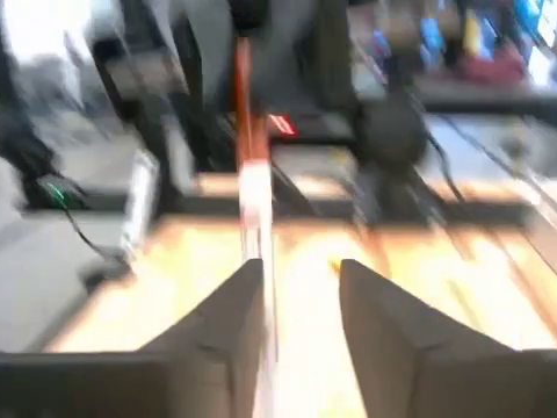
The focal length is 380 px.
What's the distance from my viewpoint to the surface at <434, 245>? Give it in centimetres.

It's 51.0 cm away.

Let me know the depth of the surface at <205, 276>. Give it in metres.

Estimated at 0.461 m.

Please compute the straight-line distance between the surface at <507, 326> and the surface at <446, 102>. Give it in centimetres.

Somewhere around 55.8 cm.

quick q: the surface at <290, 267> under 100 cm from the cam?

yep

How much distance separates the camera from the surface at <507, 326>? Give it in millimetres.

Close to 368 mm.

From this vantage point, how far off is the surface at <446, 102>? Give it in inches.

31.3 in or so.

